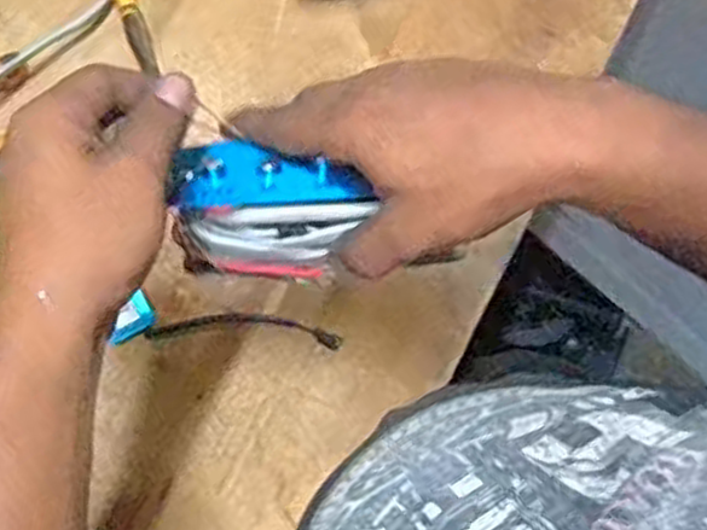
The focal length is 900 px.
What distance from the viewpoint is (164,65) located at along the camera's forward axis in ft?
2.050

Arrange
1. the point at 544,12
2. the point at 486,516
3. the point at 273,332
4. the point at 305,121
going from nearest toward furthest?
the point at 486,516 < the point at 305,121 < the point at 273,332 < the point at 544,12

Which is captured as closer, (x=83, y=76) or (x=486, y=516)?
(x=486, y=516)

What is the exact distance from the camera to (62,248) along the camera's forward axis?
326 mm

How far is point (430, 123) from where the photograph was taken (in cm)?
35.8

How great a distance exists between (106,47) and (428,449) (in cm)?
39.4

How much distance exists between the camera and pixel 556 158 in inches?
13.84

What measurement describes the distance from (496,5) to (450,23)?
35mm

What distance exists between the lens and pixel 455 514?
0.313 m

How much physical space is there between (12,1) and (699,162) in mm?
484

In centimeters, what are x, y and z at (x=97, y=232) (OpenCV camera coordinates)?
(-9.6, -1.2, 33.2)

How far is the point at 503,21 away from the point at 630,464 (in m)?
0.443

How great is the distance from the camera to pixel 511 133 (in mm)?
351

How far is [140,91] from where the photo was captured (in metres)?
0.368

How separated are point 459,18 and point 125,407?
0.354m

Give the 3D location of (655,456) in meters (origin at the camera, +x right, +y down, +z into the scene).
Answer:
(0.086, 0.055, 0.265)

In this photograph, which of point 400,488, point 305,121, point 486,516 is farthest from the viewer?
point 305,121

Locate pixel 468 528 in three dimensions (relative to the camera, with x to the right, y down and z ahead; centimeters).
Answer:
(3.8, 8.7, 30.2)

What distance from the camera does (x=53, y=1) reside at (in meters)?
0.626

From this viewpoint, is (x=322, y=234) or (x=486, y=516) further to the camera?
(x=322, y=234)

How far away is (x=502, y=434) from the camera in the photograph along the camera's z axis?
0.344 m

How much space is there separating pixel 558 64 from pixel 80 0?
13.36 inches
